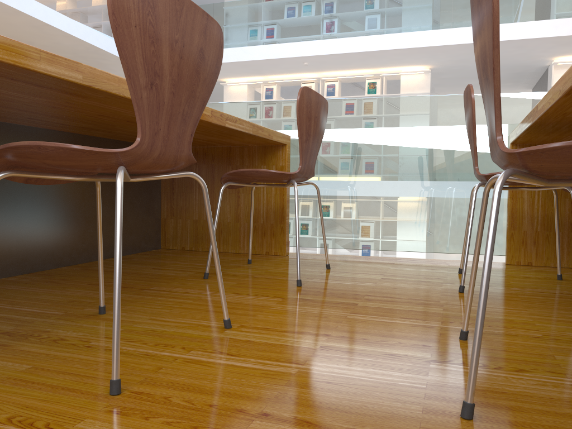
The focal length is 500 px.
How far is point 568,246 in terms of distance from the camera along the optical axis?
2212 mm

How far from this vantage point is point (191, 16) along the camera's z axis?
96 cm

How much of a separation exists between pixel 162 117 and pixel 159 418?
1.74ft

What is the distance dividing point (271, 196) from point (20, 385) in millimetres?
1760

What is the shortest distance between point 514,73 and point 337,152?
700cm

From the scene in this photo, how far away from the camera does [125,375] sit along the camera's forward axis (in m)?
0.86

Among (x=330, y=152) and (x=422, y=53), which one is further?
(x=422, y=53)

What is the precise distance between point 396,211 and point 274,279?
0.90 m

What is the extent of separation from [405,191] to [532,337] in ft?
4.52

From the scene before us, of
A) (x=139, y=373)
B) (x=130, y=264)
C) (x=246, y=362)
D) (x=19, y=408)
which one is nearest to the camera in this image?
(x=19, y=408)

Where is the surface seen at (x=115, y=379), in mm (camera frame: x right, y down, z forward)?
(-270, 261, 785)

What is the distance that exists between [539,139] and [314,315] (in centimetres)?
137

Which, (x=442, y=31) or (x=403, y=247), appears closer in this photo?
(x=403, y=247)

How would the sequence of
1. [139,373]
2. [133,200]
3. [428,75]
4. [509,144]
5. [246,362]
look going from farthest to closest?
[428,75]
[133,200]
[509,144]
[246,362]
[139,373]

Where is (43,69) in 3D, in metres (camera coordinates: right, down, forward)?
(-0.49, -0.29, 1.01)

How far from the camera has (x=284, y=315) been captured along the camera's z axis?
4.25 feet

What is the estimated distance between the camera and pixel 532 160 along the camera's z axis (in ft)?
2.42

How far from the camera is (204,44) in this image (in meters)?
1.03

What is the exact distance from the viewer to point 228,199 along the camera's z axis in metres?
2.58

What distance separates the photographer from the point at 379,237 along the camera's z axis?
98.2 inches

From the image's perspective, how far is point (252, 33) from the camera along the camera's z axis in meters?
7.74

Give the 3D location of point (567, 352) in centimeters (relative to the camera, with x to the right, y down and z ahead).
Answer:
(58, 29, 102)
